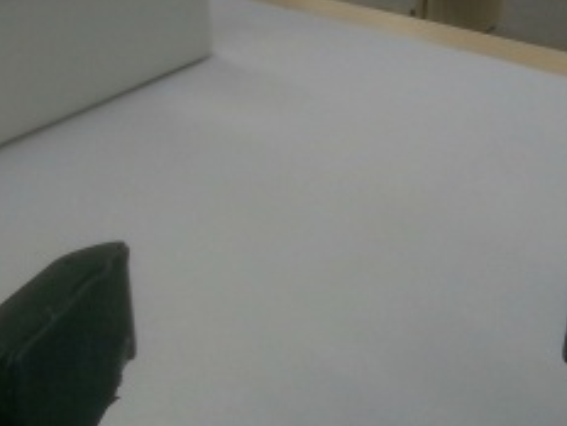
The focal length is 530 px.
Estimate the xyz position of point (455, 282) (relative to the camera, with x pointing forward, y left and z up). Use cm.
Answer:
(24.5, -8.1, -3.3)

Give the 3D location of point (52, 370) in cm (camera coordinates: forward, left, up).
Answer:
(6.9, 3.0, -2.1)

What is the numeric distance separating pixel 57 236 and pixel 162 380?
122mm

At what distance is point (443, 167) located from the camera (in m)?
0.32

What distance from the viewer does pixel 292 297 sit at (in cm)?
24.7

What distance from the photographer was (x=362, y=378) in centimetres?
21.0

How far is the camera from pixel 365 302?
24.1 cm

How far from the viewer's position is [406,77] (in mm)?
414

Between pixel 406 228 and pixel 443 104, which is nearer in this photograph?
pixel 406 228

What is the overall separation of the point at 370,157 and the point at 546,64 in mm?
216

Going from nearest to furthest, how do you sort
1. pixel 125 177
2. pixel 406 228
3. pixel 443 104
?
pixel 406 228, pixel 125 177, pixel 443 104

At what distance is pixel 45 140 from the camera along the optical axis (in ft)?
1.24

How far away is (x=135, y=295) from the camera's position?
10.05 inches

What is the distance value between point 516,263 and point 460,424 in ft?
0.31

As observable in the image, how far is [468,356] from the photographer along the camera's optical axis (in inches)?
8.39

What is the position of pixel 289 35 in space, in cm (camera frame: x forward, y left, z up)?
(49.8, -0.6, 16.4)

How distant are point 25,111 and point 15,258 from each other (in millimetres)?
133

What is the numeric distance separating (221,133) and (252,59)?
0.400ft

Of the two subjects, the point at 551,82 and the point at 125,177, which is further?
the point at 551,82

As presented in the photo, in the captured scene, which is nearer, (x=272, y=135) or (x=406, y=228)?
(x=406, y=228)

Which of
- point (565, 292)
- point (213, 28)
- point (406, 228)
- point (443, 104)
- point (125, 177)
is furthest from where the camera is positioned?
point (213, 28)

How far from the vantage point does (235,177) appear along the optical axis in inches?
12.82

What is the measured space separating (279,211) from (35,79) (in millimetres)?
201
